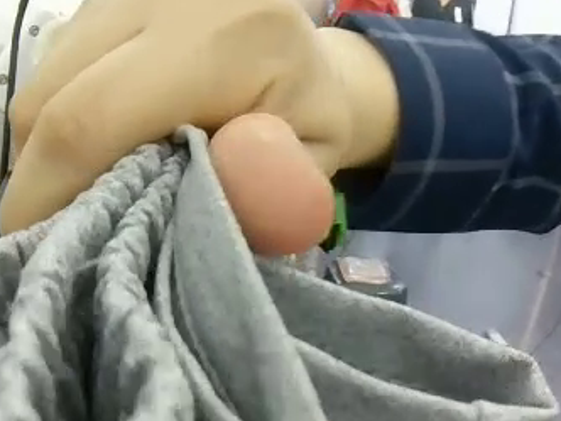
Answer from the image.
Please verify whether the lens is less than 35 centimeters from point (541, 97). Yes.
At what distance from the camera does point (445, 9) appear, in centimetres? Roughly 411.8 centimeters.
what depth is point (453, 124) at
Answer in centimetres. Roughly 20.4 centimeters.
Please report the distance between the lens and point (83, 119). Answer in centimetres. Roughly 12.6 centimeters.
Distance from camera: which is greater, point (345, 398) or point (453, 0)? Point (453, 0).
Point (408, 279) is how far from the camera, in centimetres? Roughly 304.5 centimeters.
